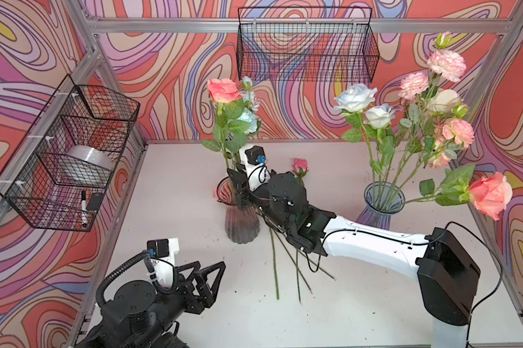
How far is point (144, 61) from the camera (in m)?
1.01
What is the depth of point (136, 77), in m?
1.06
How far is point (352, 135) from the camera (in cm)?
74.5
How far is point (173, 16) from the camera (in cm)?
92.1
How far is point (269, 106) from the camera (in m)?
1.17
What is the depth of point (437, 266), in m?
0.47
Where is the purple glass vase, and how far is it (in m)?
(382, 200), 0.846 m
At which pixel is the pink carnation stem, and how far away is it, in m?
(420, 87), 0.699 m
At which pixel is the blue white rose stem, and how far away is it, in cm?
(377, 119), 74.4 cm
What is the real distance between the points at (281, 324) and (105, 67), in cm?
90.6
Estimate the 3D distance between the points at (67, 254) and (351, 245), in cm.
73.9
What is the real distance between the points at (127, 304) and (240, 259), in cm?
49.2
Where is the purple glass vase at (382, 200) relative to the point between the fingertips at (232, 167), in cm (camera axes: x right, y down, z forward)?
38.1, 8.5, 8.7
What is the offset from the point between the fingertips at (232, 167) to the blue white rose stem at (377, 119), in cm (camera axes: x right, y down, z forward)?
33.7, -11.0, -1.4
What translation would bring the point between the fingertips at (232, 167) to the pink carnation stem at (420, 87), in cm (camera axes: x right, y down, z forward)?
41.7, -17.2, -6.0
